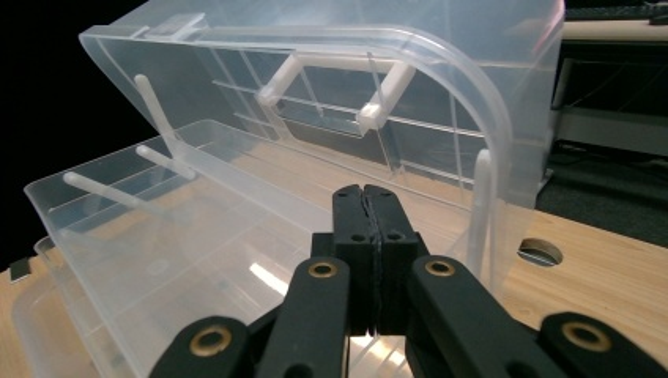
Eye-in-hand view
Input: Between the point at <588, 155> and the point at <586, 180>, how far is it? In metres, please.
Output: 0.28 m
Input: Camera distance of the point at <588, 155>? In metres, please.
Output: 1.82 m
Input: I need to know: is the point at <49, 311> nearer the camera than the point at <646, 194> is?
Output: yep
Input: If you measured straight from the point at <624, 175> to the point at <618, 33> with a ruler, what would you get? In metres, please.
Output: 1.00 m
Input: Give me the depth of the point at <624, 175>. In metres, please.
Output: 1.63 m
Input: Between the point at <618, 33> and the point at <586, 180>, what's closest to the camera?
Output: the point at <618, 33>
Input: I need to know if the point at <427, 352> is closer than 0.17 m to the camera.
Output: yep
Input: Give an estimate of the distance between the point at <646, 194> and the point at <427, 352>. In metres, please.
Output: 1.96 m
